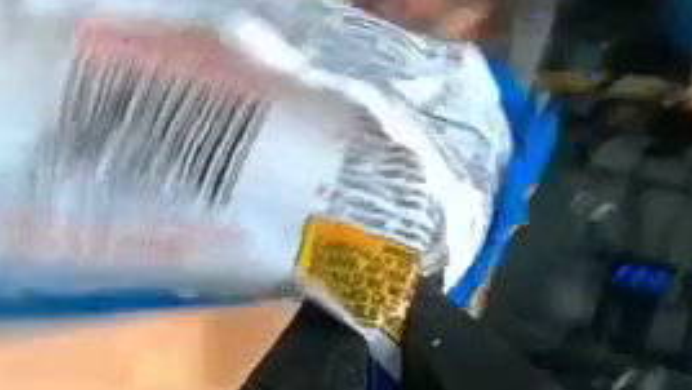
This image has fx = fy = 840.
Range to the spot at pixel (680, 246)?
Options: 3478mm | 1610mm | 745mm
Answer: 3478mm
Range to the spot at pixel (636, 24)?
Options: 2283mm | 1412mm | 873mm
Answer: 2283mm
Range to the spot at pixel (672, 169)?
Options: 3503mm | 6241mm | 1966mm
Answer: 3503mm
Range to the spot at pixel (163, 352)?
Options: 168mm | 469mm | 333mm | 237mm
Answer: 469mm
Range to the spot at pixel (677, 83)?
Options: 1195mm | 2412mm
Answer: 2412mm
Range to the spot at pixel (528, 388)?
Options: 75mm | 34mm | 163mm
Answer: 75mm
